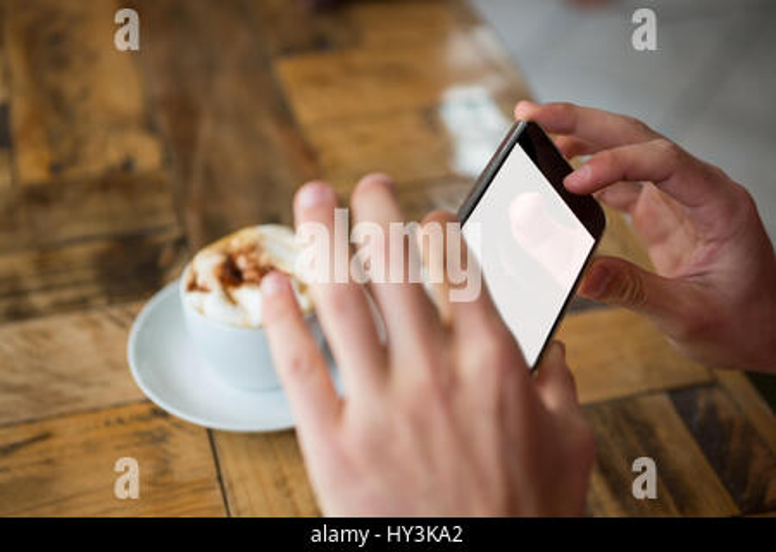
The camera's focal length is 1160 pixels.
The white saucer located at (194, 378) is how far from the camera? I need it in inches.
27.4 in.
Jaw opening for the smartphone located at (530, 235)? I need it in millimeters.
77 mm.
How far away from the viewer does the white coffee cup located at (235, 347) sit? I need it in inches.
26.0 in.
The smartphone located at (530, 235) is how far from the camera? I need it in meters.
0.648 m.
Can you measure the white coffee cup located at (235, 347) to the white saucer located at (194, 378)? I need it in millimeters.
50 mm.
